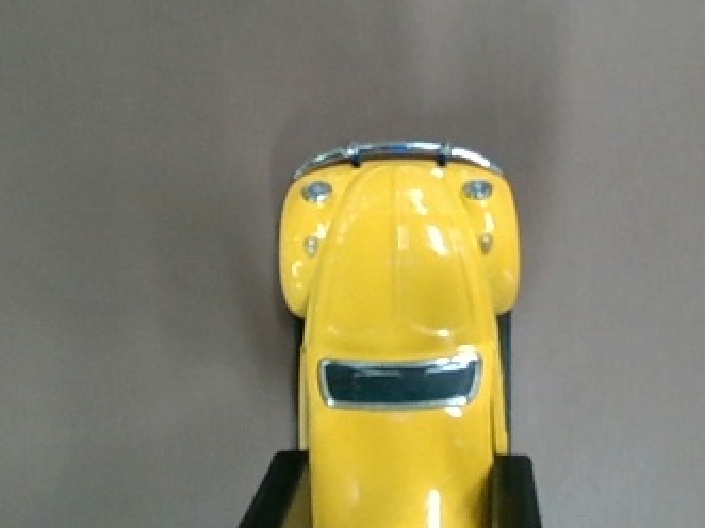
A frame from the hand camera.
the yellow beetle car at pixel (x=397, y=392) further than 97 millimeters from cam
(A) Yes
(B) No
A
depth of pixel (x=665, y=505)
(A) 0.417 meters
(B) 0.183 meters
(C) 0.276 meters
B
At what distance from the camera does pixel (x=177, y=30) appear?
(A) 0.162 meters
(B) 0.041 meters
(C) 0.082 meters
A
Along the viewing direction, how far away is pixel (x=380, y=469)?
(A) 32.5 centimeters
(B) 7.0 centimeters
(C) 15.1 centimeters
C
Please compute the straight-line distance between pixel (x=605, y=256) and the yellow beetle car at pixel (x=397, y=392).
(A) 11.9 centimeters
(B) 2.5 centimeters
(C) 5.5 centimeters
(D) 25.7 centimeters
C
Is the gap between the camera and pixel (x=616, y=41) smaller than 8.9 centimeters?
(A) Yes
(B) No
B
